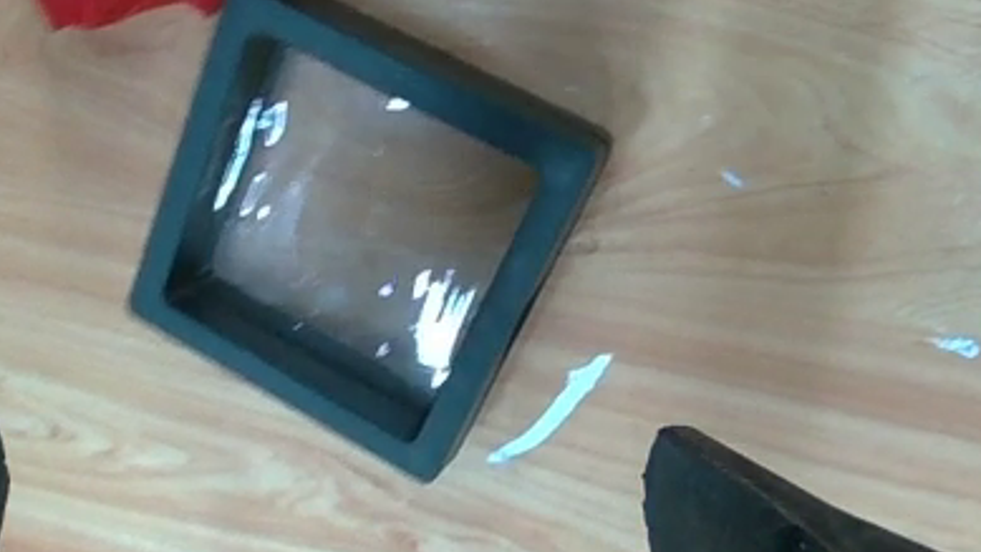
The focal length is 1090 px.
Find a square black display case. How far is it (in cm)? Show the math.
Location: (384, 180)
Edges: (180, 144), (527, 311)
Size in pixels = sqrt((527 - 180)^2 + (311 - 144)^2) = 385 px
Actual size: about 6.9 cm
Distance = focal length * actual size / size in pixels = 1090 * 6.9 / 385 = 19.5 cm
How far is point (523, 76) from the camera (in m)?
0.191
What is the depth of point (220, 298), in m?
0.218
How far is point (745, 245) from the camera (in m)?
0.187
